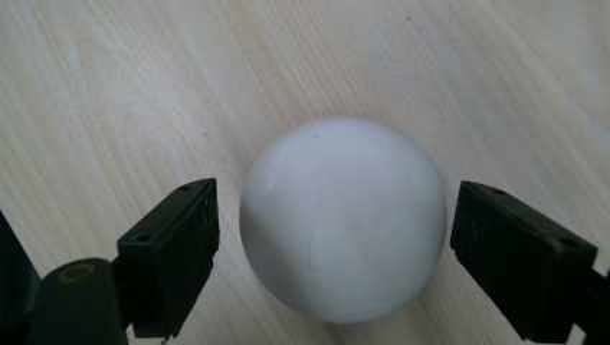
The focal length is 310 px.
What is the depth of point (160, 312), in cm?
6.5
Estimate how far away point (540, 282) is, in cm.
6.4
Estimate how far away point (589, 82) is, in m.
0.122
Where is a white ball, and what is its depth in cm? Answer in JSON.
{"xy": [344, 209], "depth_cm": 9.1}
